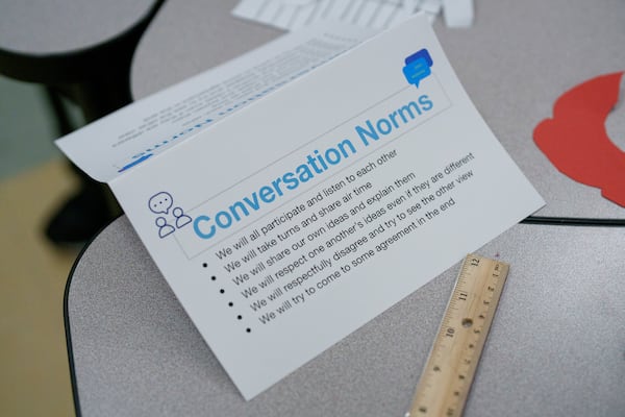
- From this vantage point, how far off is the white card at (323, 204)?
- I'd say 0.562 m.
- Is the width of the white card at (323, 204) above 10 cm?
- yes
